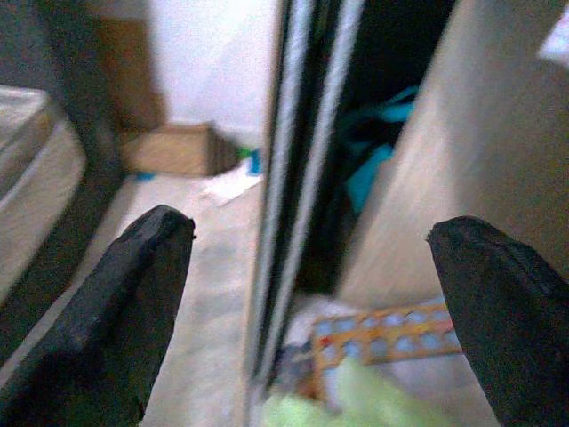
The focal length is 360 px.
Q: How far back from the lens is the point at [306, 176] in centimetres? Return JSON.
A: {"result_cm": 31.9}
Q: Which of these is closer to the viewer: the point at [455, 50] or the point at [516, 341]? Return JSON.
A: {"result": "point at [516, 341]"}
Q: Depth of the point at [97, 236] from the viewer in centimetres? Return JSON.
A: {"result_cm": 99.8}
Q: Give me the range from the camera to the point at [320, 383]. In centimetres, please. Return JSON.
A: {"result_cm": 47.2}
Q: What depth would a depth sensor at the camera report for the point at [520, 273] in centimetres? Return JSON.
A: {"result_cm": 6.9}
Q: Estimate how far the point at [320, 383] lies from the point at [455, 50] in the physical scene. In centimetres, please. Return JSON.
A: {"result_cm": 41.3}
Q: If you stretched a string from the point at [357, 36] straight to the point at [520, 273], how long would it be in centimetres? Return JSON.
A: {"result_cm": 20.1}
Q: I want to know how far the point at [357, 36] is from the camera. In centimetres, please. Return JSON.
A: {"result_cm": 22.9}
